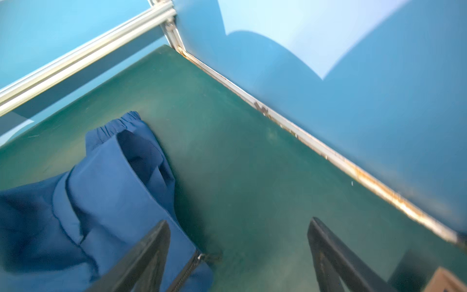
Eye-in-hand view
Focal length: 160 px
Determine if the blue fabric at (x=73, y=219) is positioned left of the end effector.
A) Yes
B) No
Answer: A
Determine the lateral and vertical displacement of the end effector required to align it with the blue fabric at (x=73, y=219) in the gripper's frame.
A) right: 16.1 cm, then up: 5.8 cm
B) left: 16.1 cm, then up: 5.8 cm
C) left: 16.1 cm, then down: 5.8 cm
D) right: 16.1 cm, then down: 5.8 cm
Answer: C
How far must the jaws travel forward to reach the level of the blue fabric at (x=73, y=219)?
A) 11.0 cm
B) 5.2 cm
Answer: B
